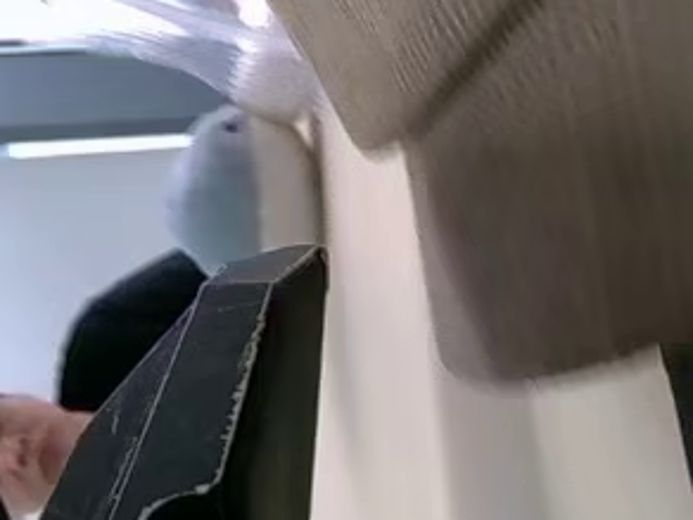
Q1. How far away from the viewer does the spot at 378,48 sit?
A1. 98 mm

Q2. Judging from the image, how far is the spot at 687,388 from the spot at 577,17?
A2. 36 mm

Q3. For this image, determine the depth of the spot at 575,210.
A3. 80 mm

